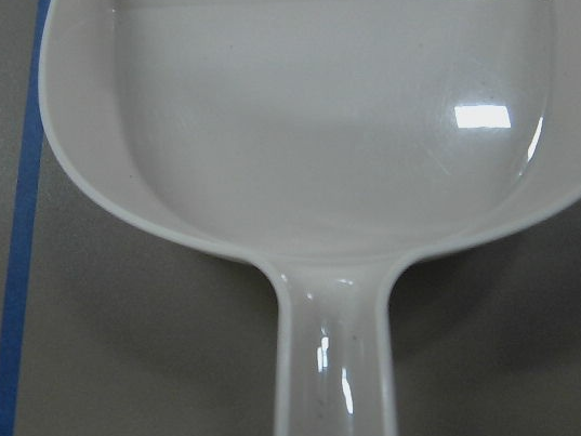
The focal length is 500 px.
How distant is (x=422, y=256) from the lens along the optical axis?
0.476 feet

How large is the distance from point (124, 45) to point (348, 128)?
115mm

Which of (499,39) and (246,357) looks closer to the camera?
(246,357)

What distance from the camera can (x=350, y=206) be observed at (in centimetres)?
21.2

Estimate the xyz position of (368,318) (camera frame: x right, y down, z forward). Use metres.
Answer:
(0.023, 0.029, 0.146)

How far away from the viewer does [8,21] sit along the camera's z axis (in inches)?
9.96

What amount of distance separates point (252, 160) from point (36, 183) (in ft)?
0.33

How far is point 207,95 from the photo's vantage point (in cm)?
23.2

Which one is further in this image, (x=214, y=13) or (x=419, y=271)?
(x=214, y=13)

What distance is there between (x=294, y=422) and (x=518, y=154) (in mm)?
146

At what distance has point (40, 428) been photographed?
0.651 feet

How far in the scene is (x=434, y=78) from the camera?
225 millimetres

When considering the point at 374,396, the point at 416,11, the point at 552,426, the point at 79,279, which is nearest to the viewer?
the point at 374,396

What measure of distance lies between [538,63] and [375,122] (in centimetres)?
7.6

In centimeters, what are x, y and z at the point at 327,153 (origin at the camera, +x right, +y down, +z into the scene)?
(1.6, -2.8, 22.0)

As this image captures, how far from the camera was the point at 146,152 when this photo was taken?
0.23m

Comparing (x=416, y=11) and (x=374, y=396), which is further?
(x=416, y=11)

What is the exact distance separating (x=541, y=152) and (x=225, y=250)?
0.456 ft

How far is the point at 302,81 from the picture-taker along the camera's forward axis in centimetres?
23.0

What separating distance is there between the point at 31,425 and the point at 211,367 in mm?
76

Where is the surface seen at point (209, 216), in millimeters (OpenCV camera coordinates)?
(-35, 0, 215)

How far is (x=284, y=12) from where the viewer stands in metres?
0.24

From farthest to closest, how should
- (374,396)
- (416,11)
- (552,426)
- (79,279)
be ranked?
(416,11) → (79,279) → (552,426) → (374,396)
